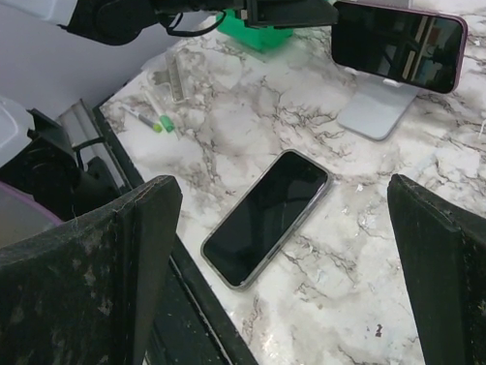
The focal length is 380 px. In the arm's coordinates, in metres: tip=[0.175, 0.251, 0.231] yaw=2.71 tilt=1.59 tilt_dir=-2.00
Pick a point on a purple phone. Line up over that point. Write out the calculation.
Purple phone: pixel (414, 47)
Going straight down, the gripper lands at: (386, 326)
Offset right in the image ≈ 0.078 m
Offset up in the image ≈ 0.211 m
Image right, in the arm's axes = (cos(yaw), sin(yaw)) = (cos(2.71), sin(2.71)) = (-0.908, 0.418)
Image up, in the arm's axes = (-sin(yaw), cos(yaw)) = (-0.418, -0.908)
Move = offset right · image right + offset up · image up = 0.078 · (-0.908, 0.418) + 0.211 · (-0.418, -0.908) = (-0.159, -0.159) m
Goal = tip + move = (0.175, 0.251) + (-0.159, -0.159) = (0.016, 0.092) m
Length of the move = √((-0.159)² + (-0.159)²) = 0.225 m
Lined up already (within 0.02 m)? 0.225 ≥ 0.02, so no
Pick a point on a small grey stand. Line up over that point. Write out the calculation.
Small grey stand: pixel (380, 103)
Going straight down, the gripper lands at: (386, 326)
Offset right in the image ≈ 0.033 m
Offset up in the image ≈ 0.225 m
Image right, in the arm's axes = (cos(yaw), sin(yaw)) = (cos(2.71), sin(2.71)) = (-0.908, 0.418)
Image up, in the arm's axes = (-sin(yaw), cos(yaw)) = (-0.418, -0.908)
Move = offset right · image right + offset up · image up = 0.033 · (-0.908, 0.418) + 0.225 · (-0.418, -0.908) = (-0.124, -0.191) m
Goal = tip + move = (0.175, 0.251) + (-0.124, -0.191) = (0.051, 0.060) m
Length of the move = √((-0.124)² + (-0.191)²) = 0.228 m
Lined up already (within 0.02 m)? 0.228 ≥ 0.02, so no
